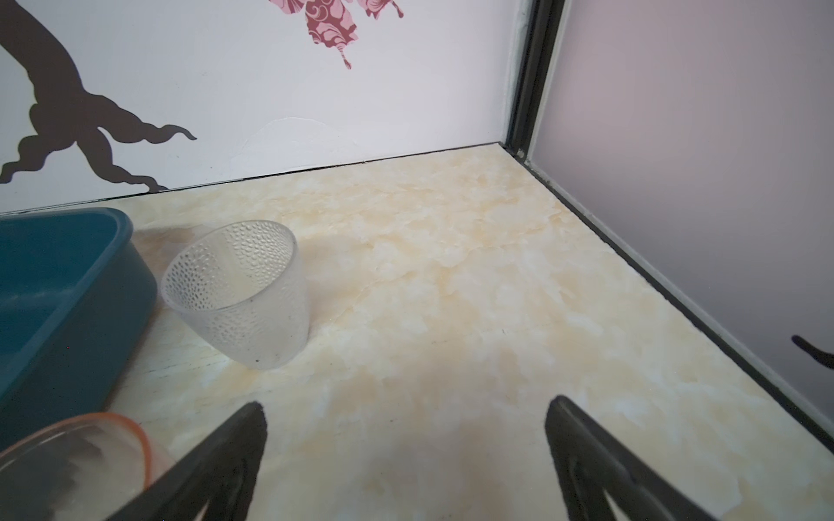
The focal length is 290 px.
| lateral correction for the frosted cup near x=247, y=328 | left |
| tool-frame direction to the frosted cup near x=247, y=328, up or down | down |
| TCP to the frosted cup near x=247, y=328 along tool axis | 0.062 m |
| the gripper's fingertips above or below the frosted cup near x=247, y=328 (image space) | below |
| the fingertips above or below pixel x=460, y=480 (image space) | above |
